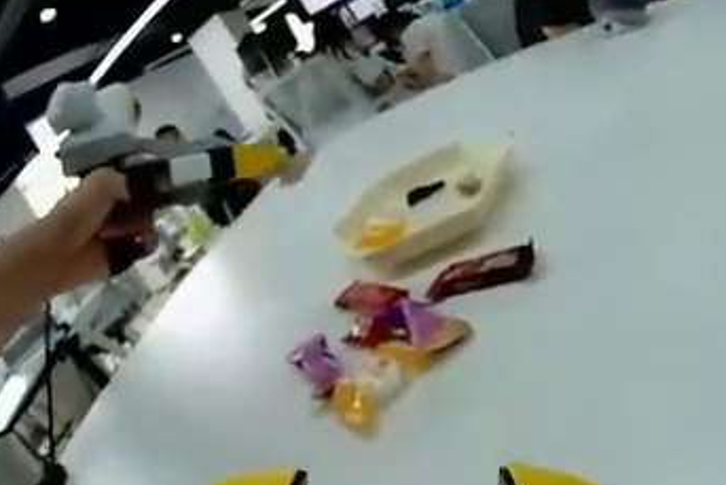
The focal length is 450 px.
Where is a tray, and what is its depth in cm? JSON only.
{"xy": [454, 159], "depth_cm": 54.3}
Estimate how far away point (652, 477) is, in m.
0.161
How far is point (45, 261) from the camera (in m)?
0.243
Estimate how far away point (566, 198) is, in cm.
37.9
